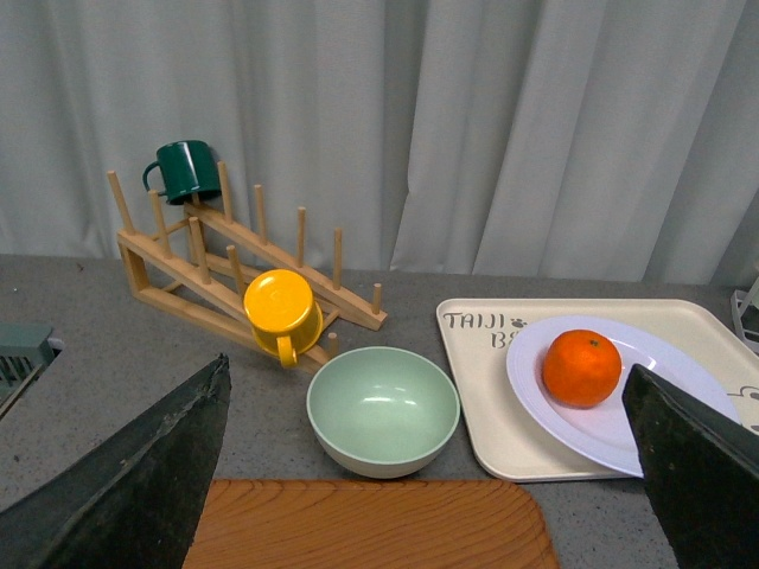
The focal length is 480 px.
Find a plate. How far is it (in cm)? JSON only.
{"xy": [597, 432], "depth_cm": 47.2}
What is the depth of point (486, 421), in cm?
47.8
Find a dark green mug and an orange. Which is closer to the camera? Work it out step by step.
Dark green mug: pixel (185, 160), depth ≈ 60.5 cm
Orange: pixel (584, 362), depth ≈ 46.0 cm
Depths: 46.0 < 60.5
Closer to the camera: orange
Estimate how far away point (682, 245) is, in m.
0.71
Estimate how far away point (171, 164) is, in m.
0.60
